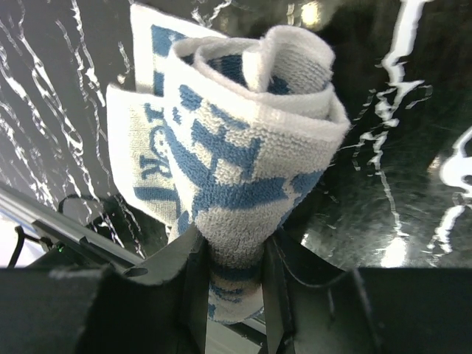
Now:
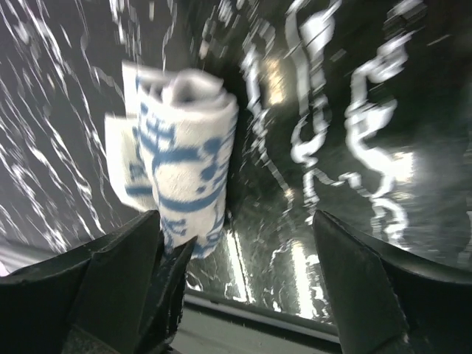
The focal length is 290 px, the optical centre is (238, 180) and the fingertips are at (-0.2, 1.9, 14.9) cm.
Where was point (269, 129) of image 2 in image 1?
[403, 120]
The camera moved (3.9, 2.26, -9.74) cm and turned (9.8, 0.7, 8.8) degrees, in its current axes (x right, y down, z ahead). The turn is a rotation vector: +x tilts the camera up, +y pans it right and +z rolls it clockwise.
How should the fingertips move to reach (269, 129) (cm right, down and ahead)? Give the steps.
In image 1: (403, 120)
Lens distortion: small
Without the rotation = (403, 120) rotated by (-9.8, -0.7, -8.8) degrees = (387, 147)
Disparity in x = 387 - 269 = 118 px
Pixels from centre = 387 - 238 = 149 px
Depth = (focal length * move right - pixels from centre * move ahead) / disparity = (290 * 3.9 - 149 * (-9.74)) / 118 = (1131 - (-1451.26)) / 118 = 2582.26 / 118 = 21.9 cm
Right of the camera = (x - centre x) * depth / focal length = (269 - 238) * 21.9 / 290 = 2.3 cm
Down from the camera = (y - centre y) * depth / focal length = (129 - 180) * 21.9 / 290 = -3.9 cm
From the fingertips = (right, down, depth) - fingertips = (2.3, -3.9, 21.9) - (-0.2, 1.9, 14.9) = (2.5, -5.8, 7.0) cm
Between the fingers? no
